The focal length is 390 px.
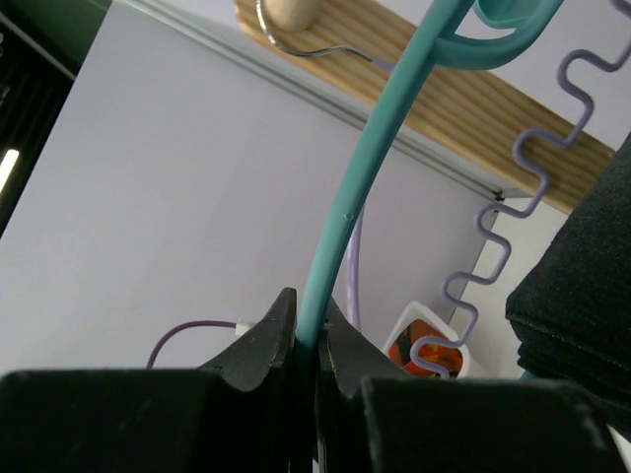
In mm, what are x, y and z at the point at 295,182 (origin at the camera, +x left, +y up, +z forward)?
(44, 125, 849)

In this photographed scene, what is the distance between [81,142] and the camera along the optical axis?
29.85 inches

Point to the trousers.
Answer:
[577,291]

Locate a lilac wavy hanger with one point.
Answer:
[506, 248]

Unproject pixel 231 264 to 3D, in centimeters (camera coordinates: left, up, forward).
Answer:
(18.3, -5.4, 84.1)

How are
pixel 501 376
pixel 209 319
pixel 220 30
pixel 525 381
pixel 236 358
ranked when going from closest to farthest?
pixel 525 381 < pixel 236 358 < pixel 501 376 < pixel 220 30 < pixel 209 319

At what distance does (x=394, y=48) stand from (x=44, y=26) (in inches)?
113.85

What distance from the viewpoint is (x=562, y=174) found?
0.777 ft

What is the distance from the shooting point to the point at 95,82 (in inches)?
29.60

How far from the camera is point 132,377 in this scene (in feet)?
0.112

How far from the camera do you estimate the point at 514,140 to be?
0.229m

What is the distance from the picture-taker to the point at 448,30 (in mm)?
83

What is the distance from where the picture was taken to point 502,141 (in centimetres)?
22.8

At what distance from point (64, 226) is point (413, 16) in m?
0.734

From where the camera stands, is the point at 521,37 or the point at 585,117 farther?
the point at 585,117

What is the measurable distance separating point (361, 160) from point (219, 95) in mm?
794

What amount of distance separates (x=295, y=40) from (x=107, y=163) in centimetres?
70.6

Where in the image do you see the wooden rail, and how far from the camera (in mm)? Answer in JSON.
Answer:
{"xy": [449, 94], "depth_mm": 219}

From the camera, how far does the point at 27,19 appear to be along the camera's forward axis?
2.255 meters

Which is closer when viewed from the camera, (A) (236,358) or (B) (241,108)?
(A) (236,358)
